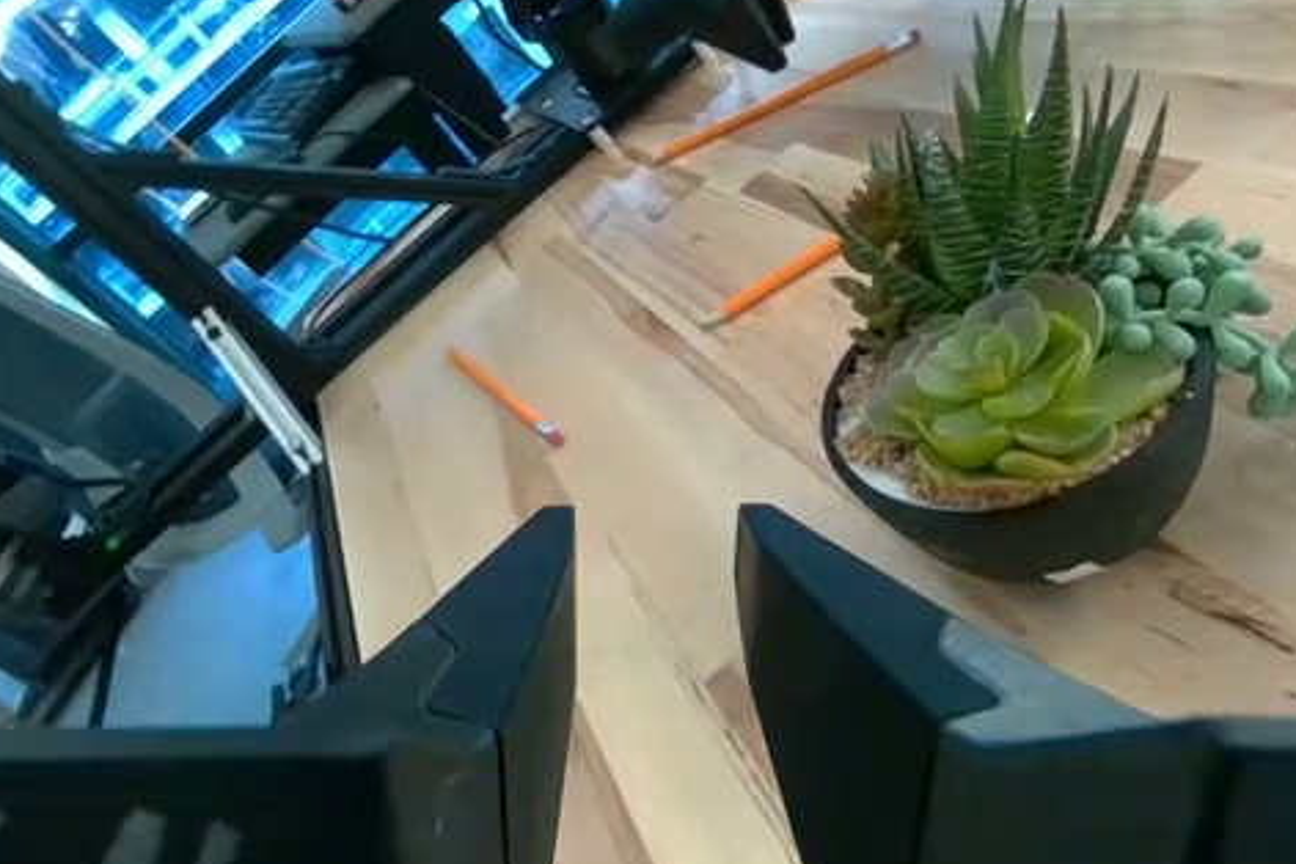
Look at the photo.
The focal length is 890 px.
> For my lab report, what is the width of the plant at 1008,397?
Around 2.4 inches, I'd say.
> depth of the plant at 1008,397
Approximately 8.5 inches.
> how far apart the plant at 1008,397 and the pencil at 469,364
Around 16.1 inches, point to point.
